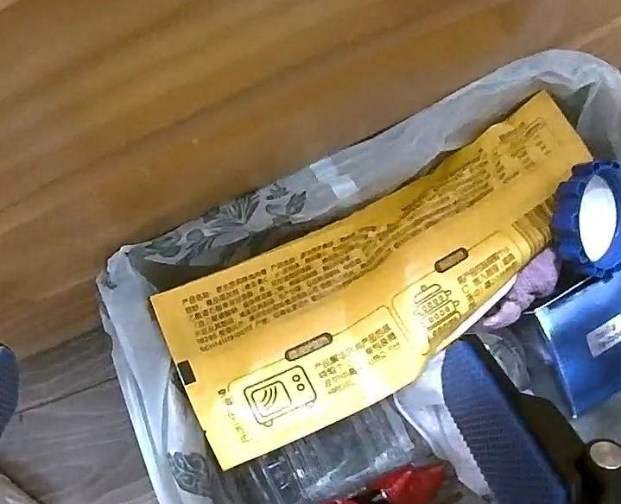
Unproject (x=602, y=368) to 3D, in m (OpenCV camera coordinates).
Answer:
(0.138, 0.056, 0.219)

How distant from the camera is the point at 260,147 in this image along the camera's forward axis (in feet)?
0.581

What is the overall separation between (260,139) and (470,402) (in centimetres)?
10.6

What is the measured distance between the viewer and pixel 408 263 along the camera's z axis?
218mm

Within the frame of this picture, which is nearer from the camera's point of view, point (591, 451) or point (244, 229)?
point (591, 451)

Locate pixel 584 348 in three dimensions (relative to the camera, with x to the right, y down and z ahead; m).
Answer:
(0.127, 0.046, 0.220)

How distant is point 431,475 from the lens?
0.243m

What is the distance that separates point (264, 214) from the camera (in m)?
0.204

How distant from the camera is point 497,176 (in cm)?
23.0

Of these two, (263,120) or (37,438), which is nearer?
(263,120)

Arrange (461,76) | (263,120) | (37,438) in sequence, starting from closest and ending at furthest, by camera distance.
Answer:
(263,120) → (461,76) → (37,438)

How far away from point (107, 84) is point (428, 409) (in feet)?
0.591

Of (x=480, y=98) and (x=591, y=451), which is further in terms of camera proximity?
(x=480, y=98)

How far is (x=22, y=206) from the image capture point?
138 millimetres

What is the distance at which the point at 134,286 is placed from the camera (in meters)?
0.191

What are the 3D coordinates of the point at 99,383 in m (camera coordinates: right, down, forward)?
(-0.159, 0.105, 0.380)

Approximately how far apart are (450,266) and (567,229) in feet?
0.188

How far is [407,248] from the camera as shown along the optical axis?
0.720 feet

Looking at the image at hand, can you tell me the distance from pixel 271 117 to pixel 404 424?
14.4 centimetres

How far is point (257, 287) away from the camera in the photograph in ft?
0.683

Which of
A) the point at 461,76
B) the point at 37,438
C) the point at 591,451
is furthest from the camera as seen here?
the point at 37,438

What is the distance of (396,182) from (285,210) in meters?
0.051

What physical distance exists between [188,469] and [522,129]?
0.680 feet
